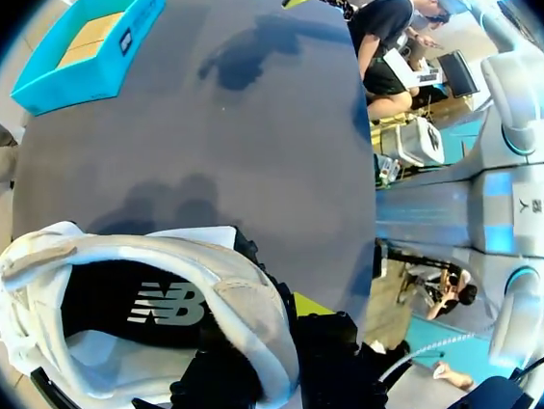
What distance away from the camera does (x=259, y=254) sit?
1.255ft

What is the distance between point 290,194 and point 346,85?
0.382m

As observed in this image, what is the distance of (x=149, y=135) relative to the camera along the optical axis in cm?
31.9

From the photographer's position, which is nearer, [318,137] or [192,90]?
[192,90]

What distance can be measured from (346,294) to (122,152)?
58.9 centimetres

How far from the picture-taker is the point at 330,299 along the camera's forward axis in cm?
43.5

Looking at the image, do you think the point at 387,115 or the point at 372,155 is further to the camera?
the point at 387,115

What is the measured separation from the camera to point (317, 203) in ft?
1.424

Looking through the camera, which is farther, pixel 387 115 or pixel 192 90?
pixel 387 115

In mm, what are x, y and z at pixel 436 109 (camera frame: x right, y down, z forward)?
(2093, -1273, 1767)

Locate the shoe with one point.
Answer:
(137, 270)

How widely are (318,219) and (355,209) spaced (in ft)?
0.378

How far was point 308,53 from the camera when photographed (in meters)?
0.457

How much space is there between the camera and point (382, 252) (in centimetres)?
105.9

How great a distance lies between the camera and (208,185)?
0.356 meters

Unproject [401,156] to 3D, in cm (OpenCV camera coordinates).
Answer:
(104.8, -40.6, 139.7)

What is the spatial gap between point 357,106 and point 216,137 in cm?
40.6

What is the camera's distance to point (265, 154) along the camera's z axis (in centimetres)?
39.8
